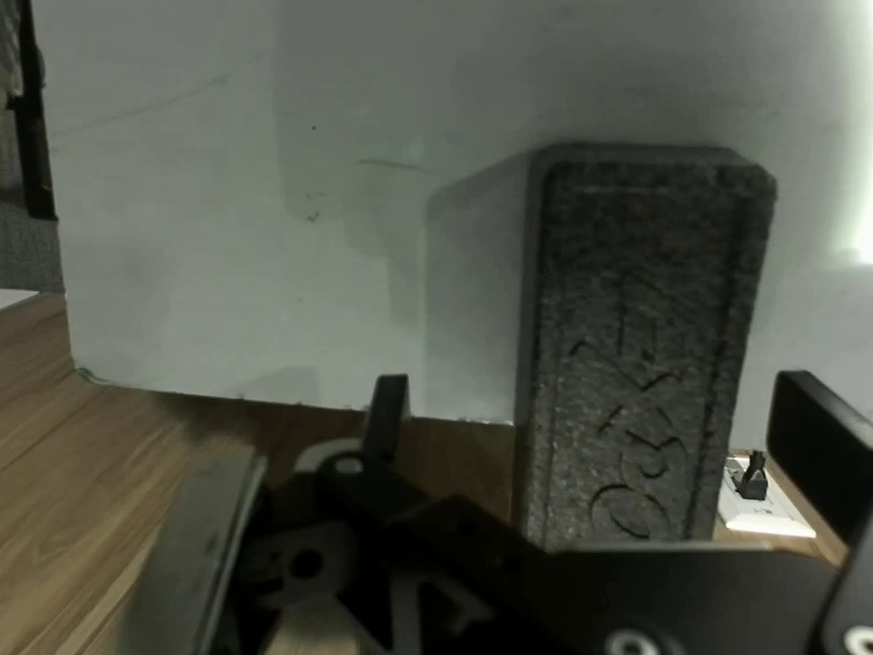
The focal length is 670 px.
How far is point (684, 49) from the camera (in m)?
0.156
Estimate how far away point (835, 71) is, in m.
0.155
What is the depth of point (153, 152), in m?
0.176
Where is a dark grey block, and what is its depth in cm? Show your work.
Pixel: (650, 215)
Opposite edges: (521, 342), (743, 355)
Size in pixels = √((743 - 521)² + (355 - 342)²) = 222 px
Physical size ≈ 5.0 cm
Depth = focal length · physical size / size in pixels = 670 · 5.0 / 222 = 15.1 cm
